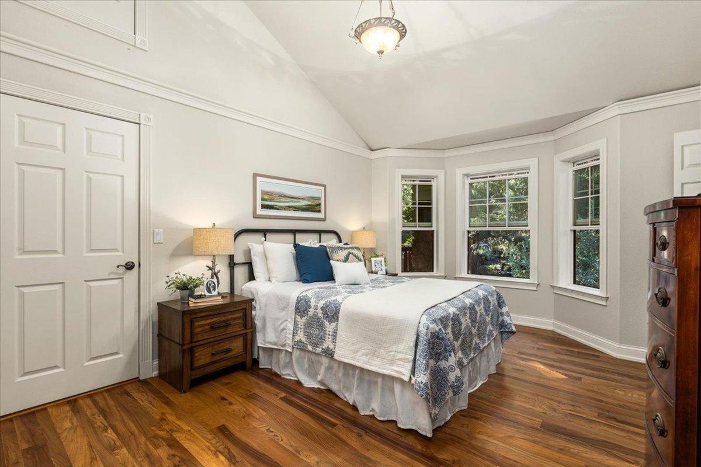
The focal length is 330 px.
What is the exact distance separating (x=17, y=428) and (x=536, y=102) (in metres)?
5.21

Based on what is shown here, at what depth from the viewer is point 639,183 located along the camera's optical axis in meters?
3.36

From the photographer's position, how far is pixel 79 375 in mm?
2549

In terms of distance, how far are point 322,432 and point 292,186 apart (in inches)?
111

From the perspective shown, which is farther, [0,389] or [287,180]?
[287,180]

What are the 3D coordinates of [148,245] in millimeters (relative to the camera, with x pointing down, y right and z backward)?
(103, -1748, -2889)

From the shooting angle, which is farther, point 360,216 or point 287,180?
point 360,216

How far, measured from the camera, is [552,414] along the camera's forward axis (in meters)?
2.31

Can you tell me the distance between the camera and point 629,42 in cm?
286

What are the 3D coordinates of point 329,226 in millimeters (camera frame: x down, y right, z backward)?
(-94, -289, -4660)

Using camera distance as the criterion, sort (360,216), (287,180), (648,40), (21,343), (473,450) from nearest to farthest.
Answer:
(473,450) → (21,343) → (648,40) → (287,180) → (360,216)

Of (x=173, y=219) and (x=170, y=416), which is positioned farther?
(x=173, y=219)

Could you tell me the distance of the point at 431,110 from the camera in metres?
4.27

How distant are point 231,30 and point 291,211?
80.0 inches

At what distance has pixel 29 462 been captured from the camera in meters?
1.80

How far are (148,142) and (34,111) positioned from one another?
721mm

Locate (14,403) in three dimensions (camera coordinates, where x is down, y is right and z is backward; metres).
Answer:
(1.16, -2.28, -2.27)

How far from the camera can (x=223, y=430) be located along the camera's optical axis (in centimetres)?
209

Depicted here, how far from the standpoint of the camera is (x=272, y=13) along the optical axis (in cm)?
367

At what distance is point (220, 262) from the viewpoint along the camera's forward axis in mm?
3402

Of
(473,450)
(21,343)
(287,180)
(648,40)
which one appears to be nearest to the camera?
(473,450)

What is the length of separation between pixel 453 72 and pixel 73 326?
4209mm

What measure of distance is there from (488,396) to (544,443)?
0.57 m
